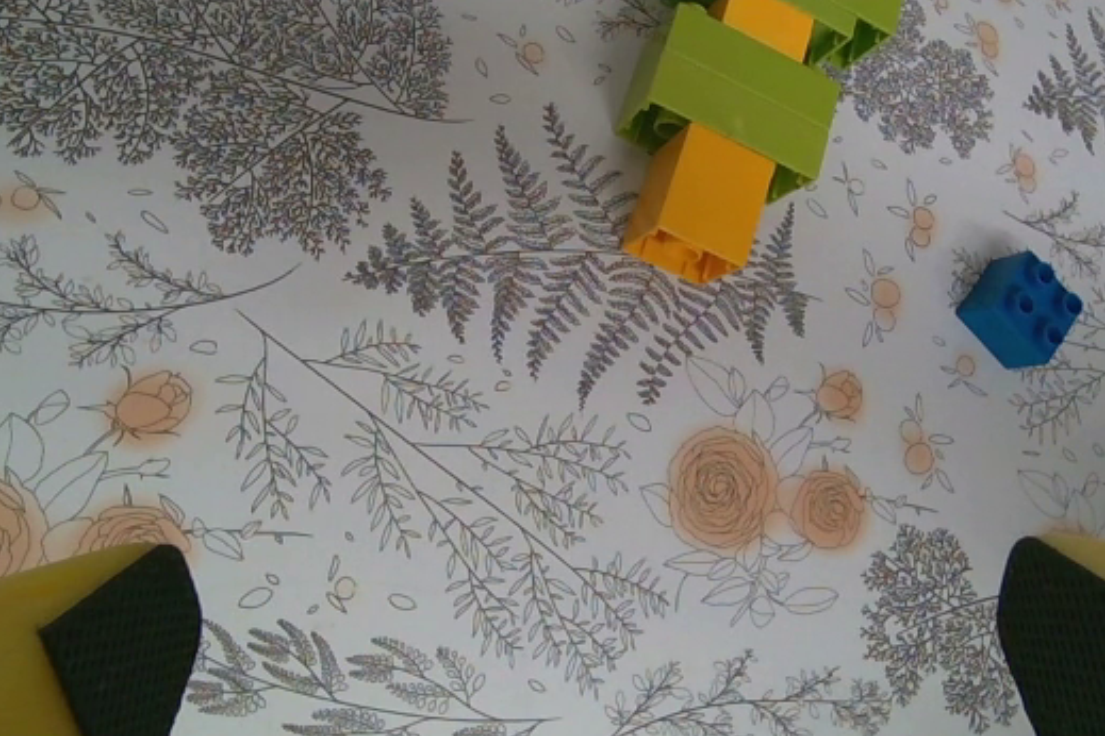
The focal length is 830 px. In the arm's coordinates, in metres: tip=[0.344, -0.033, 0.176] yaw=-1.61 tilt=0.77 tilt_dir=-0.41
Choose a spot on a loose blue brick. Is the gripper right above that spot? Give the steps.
Loose blue brick: at (1020, 311)
Where the gripper would land: (412, 526)
Error right in the picture ≈ 0.216 m
Error up in the picture ≈ 0.071 m
Picture right, in the arm's axes = (cos(yaw), sin(yaw)) = (cos(-1.61), sin(-1.61)) = (-0.039, -0.999)
Picture up, in the arm's axes = (-sin(yaw), cos(yaw)) = (0.999, -0.039)
Move = error right · picture right + error up · picture up = 0.216 · (-0.039, -0.999) + 0.071 · (0.999, -0.039) = (0.063, -0.219) m
Goal = tip + move = (0.344, -0.033) + (0.063, -0.219) = (0.407, -0.252) m
Distance to move = √(0.063² + (-0.219)²) = 0.228 m
Lined up (within 0.02 m)? 0.228 ≥ 0.02, so no
